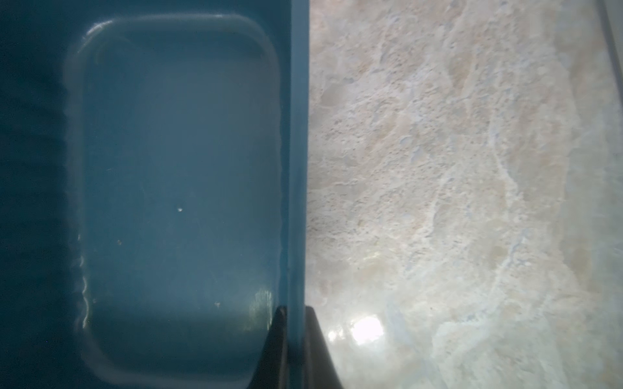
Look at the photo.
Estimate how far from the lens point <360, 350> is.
5.6in
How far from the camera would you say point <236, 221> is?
5.3in
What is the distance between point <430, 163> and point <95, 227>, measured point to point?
8.4in
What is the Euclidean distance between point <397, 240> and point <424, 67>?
3.9in
